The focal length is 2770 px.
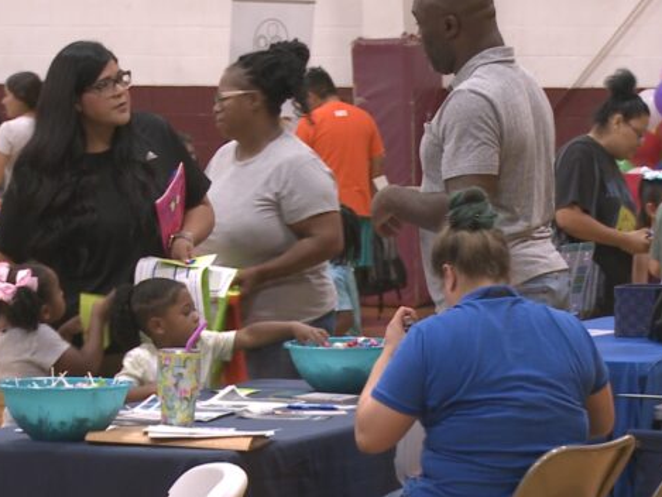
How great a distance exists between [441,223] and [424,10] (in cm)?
48

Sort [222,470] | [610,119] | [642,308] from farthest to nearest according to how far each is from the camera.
[610,119] > [642,308] > [222,470]

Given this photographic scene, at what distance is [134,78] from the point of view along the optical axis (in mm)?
18854

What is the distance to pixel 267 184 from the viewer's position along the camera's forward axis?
22.0 feet

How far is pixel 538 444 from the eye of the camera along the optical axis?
5017mm

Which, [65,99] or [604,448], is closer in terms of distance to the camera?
[604,448]

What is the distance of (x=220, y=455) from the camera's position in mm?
4824

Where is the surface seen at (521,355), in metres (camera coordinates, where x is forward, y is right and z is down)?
(5.00, 0.35, 0.19)

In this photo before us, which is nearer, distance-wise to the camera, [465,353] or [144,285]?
[465,353]

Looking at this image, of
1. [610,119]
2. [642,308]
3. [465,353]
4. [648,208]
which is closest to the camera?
[465,353]

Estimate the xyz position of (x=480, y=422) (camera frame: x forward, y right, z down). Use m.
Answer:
(4.95, 0.27, 0.31)

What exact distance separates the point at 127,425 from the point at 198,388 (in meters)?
0.18

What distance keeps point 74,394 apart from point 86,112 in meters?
1.36

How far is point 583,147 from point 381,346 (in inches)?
111

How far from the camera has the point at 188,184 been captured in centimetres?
649

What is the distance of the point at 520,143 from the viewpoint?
5.80m

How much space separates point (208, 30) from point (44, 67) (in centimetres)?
125

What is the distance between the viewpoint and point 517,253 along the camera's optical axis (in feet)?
19.3

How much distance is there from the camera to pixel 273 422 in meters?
5.37

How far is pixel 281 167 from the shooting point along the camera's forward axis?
22.0 ft

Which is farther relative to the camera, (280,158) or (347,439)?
(280,158)

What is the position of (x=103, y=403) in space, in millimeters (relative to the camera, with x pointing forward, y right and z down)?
(5047, -413, 281)

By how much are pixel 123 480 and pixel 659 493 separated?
1.16 metres
